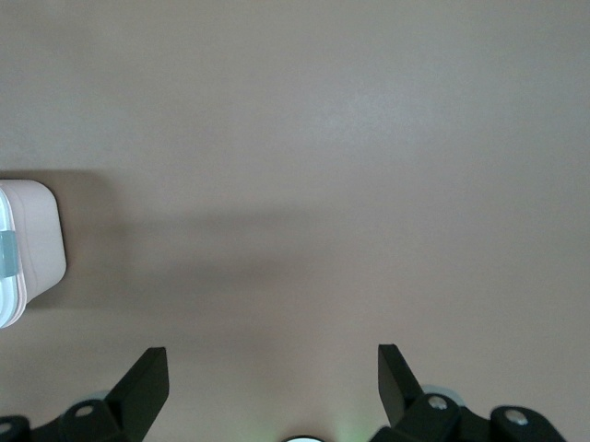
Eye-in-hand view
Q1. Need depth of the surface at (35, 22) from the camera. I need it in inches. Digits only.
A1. 22.9

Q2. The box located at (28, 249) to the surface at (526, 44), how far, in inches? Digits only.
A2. 33.0

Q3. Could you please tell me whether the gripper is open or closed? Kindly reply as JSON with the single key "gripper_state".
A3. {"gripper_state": "open"}

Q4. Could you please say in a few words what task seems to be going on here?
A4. Unclear from this photo alone

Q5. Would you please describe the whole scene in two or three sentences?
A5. The photo shows a mostly bare, plain greyish-beige surface with soft shadows across it. A pale container with a light blue lid and a teal clip is partly in view at the left edge. Black gripper parts are visible along the bottom, with part of a pale rounded object between them.

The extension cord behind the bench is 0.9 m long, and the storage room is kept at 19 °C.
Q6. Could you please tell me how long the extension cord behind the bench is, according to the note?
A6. The extension cord is 0.9 m long.

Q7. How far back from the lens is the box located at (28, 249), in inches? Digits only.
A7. 21.3

